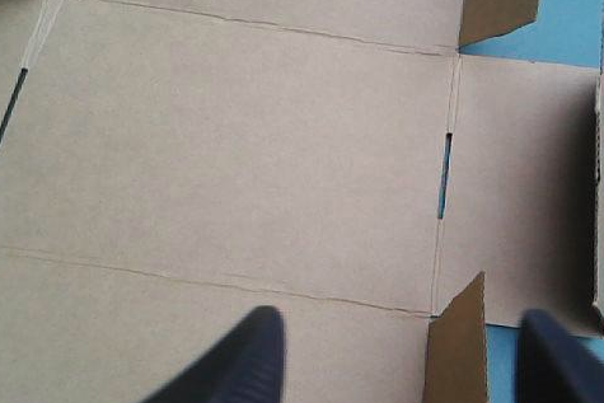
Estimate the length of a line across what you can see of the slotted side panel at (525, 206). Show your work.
Real size ≈ 18.1 cm
Opposite edges: (515, 324), (539, 63)
Size in the image = √((539 − 515)² + (324 − 63)²) = 262 px
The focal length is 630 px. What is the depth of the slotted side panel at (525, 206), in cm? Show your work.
Distance from the camera = focal length × real size ÷ size in the image = 630 × 18.1 ÷ 262 = 43.5 cm
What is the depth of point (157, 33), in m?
0.421
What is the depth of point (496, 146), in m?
0.414
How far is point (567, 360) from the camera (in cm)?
9.7
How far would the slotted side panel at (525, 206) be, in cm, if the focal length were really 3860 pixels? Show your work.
Distance from the camera = focal length × real size ÷ size in the image = 3860 × 18.1 ÷ 262 = 266.7 cm
